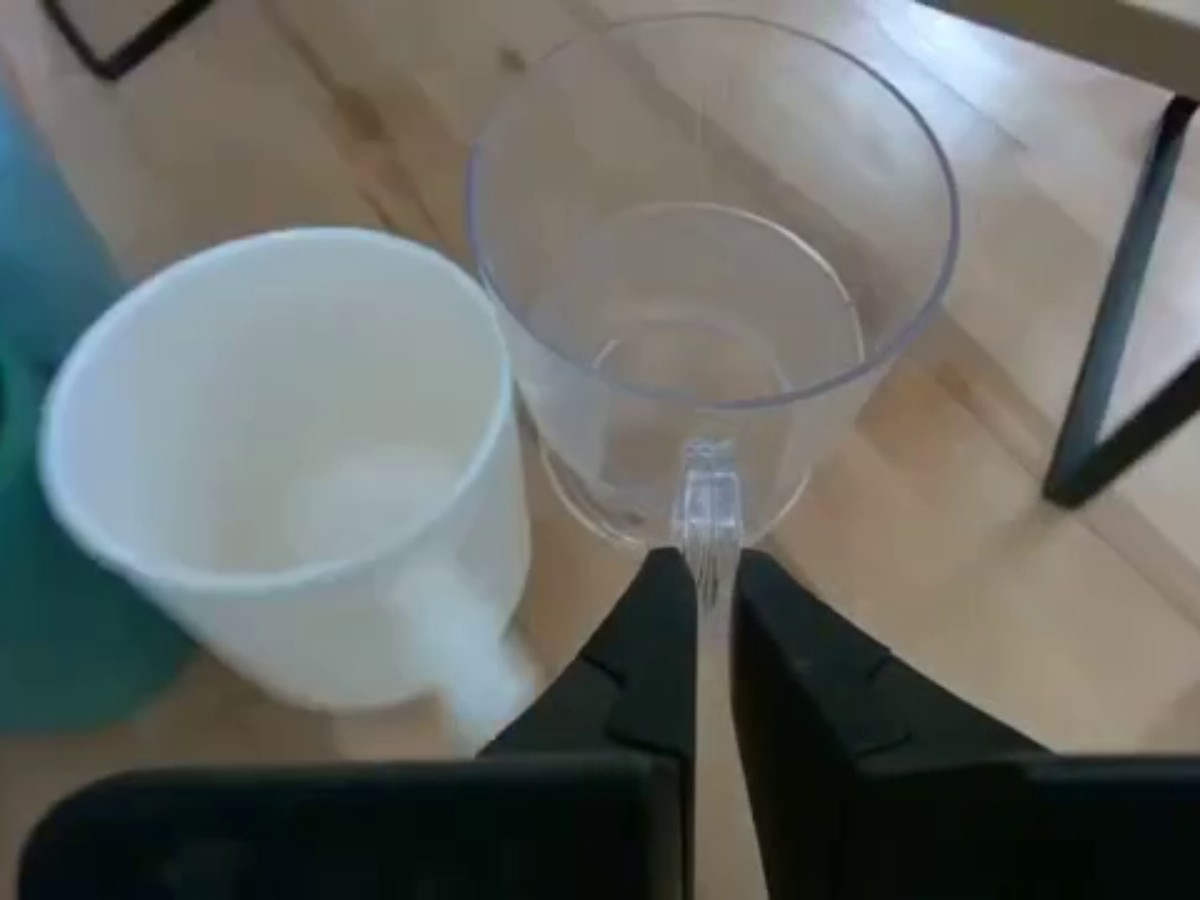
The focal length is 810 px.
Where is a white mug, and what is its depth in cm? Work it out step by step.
Location: (283, 476)
Endpoints: (275, 234), (291, 701)
Size in the image = √((291 - 275)² + (701 - 234)²) = 467 px
Physical size ≈ 11.3 cm
Distance from the camera = focal length · physical size / size in the image = 810 · 11.3 / 467 = 19.6 cm
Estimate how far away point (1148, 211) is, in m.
0.306
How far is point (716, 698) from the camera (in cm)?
21.9
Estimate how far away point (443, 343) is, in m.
0.194
